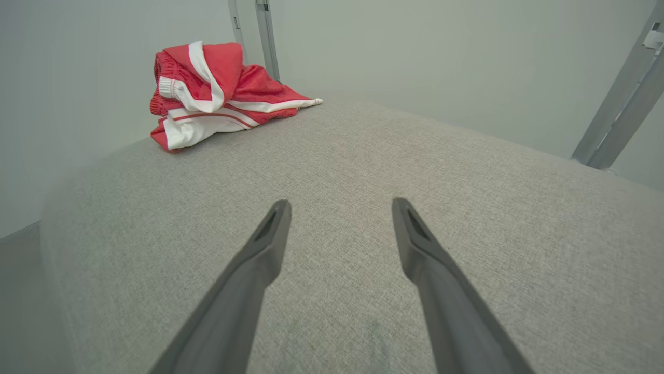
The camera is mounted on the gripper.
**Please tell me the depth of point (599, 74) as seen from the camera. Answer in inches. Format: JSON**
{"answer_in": 17.6}

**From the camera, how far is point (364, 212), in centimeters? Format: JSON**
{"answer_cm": 22.7}

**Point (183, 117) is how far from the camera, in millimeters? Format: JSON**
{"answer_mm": 322}

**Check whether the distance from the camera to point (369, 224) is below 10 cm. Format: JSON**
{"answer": false}

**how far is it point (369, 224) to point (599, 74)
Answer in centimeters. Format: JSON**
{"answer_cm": 56.7}

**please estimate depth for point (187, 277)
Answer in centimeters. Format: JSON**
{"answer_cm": 19.6}

